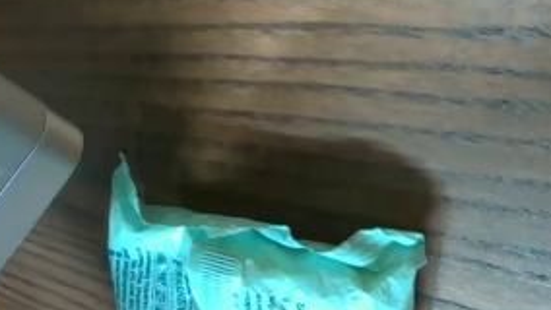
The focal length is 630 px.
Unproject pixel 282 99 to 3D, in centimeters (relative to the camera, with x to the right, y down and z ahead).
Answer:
(0.2, -1.3, 14.7)

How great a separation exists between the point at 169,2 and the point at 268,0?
27mm

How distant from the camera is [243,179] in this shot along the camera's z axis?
0.527 ft

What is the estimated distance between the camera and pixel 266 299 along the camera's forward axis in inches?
5.49

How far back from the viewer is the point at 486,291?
0.140 metres

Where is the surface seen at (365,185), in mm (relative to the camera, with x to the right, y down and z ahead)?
(21, 7, 145)

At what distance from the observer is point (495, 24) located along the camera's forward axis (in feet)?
0.390

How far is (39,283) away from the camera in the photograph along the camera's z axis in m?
0.215

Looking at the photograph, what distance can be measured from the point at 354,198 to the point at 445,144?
1.04 inches

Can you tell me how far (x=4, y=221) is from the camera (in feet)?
0.381

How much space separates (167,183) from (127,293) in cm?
3.0

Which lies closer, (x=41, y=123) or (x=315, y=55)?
(x=41, y=123)

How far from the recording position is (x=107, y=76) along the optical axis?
0.558 ft

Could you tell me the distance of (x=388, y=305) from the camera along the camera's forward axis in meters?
0.134

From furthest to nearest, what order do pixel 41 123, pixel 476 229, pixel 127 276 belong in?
pixel 127 276 → pixel 476 229 → pixel 41 123

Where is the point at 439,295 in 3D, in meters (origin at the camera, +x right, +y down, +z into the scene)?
(0.038, 0.032, 0.146)

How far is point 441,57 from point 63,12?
10.3cm

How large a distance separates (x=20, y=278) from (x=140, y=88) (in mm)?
93

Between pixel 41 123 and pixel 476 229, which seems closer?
pixel 41 123

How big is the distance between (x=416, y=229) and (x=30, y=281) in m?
0.138

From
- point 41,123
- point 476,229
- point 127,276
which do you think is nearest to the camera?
point 41,123

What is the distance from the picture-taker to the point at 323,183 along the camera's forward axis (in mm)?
150
